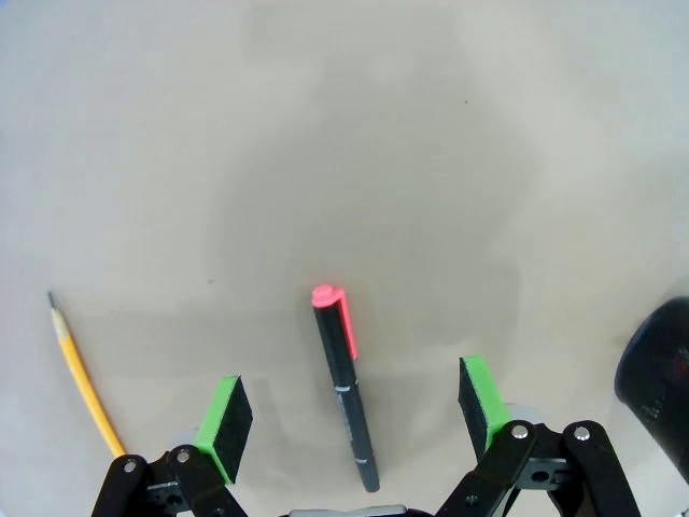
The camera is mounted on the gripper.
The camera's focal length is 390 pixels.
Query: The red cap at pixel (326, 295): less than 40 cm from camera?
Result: yep
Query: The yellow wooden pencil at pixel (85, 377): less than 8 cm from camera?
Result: nope
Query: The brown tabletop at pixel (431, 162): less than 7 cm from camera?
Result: nope
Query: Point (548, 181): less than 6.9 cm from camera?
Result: nope
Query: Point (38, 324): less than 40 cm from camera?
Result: yep
